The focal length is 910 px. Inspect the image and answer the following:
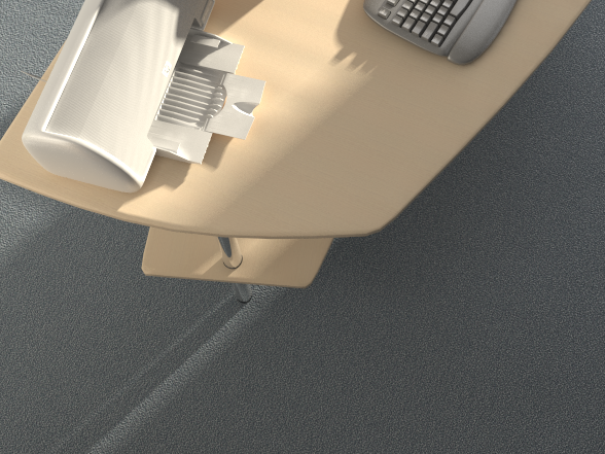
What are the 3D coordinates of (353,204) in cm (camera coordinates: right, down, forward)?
(9, -4, 162)

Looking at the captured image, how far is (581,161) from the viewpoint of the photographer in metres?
2.43

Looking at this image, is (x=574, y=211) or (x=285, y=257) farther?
(x=574, y=211)

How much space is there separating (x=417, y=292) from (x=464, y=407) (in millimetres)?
301

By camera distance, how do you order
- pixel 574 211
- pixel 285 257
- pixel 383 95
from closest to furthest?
pixel 383 95 → pixel 285 257 → pixel 574 211

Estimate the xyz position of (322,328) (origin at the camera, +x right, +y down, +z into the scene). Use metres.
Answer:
(0.05, 0.25, 2.29)

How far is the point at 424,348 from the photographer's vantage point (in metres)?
2.27

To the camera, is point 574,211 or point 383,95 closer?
point 383,95

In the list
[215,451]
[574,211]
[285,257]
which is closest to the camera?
[285,257]

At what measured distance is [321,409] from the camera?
2.23 m

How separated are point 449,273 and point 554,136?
1.63 ft

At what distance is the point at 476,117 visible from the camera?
167 cm

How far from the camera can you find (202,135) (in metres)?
1.66

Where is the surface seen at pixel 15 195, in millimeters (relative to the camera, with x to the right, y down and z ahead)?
(-765, -86, 2456)

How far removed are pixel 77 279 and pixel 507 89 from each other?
1236mm

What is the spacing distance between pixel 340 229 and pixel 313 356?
2.42ft

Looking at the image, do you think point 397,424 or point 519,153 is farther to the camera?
point 519,153

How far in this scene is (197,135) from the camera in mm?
1665

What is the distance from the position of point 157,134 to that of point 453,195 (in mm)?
997

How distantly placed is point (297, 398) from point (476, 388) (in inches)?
17.0

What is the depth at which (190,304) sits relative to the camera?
2.33 meters

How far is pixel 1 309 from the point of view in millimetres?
2344

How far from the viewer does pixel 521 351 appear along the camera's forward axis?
2.26 meters
